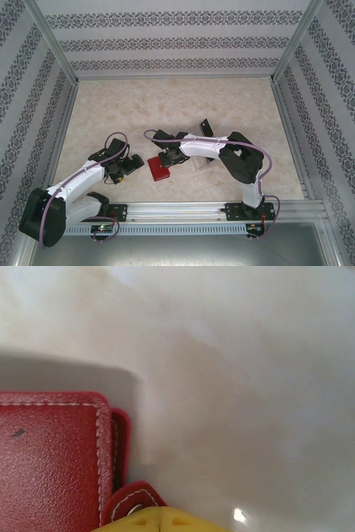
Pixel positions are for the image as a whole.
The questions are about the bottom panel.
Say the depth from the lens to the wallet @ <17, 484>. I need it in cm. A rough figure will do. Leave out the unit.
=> 8
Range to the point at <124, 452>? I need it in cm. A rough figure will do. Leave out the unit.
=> 9
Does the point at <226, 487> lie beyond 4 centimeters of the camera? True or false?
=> True
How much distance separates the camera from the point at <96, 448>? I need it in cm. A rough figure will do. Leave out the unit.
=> 8
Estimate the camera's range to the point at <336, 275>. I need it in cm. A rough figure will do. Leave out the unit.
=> 8
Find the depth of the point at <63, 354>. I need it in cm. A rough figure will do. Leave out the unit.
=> 9
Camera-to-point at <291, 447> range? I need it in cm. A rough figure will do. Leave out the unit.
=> 9
